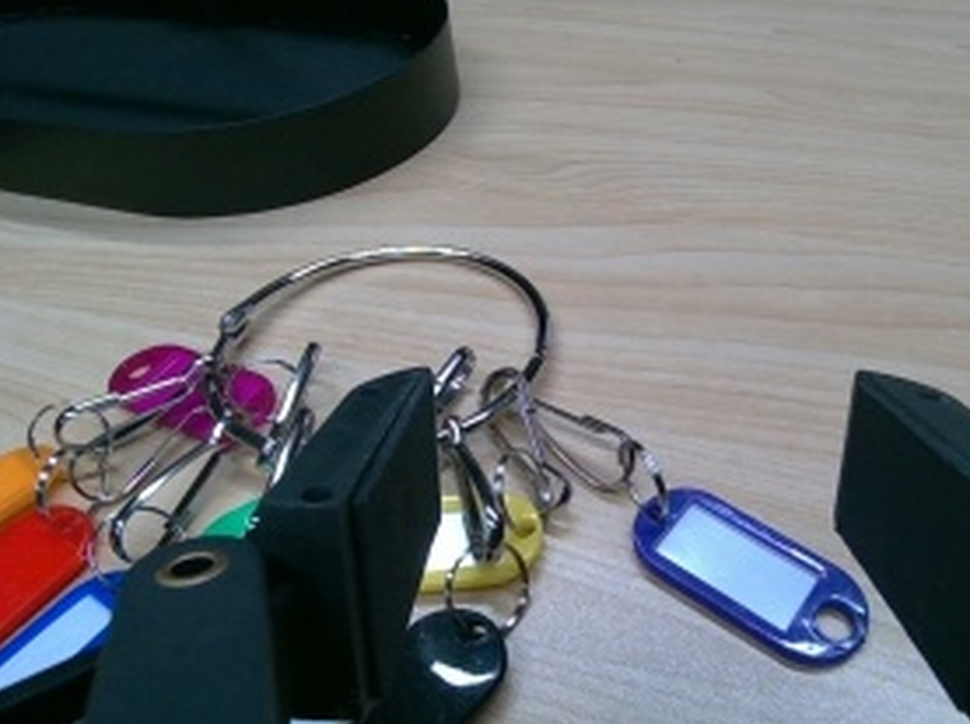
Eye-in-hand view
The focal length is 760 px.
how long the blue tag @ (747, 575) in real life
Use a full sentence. The longest side of the blue tag @ (747, 575) is approximately 1.9 inches.
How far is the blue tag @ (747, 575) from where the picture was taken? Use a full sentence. In camera coordinates, the blue tag @ (747, 575) has a depth of 5.7 inches.
